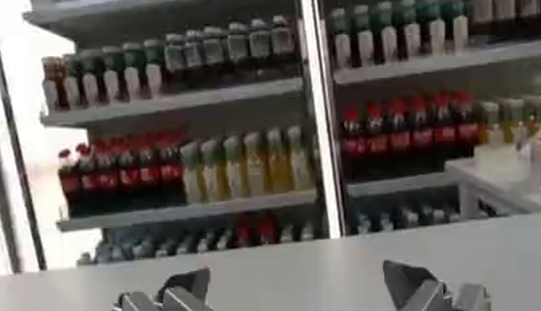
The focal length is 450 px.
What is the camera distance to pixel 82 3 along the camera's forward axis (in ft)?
4.87

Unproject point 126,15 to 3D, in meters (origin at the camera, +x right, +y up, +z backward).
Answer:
(-0.492, 0.477, -1.566)

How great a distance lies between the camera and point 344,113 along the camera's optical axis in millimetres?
1404

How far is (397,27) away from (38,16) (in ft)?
3.88

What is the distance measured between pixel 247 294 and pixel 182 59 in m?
1.11

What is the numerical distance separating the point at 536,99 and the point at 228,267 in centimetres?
118.1

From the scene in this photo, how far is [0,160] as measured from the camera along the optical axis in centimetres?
219.6

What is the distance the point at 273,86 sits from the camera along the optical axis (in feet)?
4.68

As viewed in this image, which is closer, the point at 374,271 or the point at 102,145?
the point at 374,271

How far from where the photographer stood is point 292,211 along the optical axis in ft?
5.19

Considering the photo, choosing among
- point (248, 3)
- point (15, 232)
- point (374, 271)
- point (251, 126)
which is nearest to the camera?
point (374, 271)

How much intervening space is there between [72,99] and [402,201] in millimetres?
1184

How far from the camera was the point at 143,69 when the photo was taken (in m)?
1.50

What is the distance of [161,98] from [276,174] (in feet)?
1.47

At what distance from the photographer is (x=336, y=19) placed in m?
1.43

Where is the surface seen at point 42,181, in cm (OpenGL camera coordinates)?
(-111.5, -13.0, -219.6)

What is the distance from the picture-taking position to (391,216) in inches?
58.83

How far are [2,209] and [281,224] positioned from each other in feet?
4.89

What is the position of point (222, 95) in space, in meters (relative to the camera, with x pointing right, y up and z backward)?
(-0.150, 0.187, -1.434)

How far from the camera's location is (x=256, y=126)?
177.4 cm

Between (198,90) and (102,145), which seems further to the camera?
(102,145)

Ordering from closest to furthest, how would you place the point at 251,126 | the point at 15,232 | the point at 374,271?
the point at 374,271, the point at 251,126, the point at 15,232
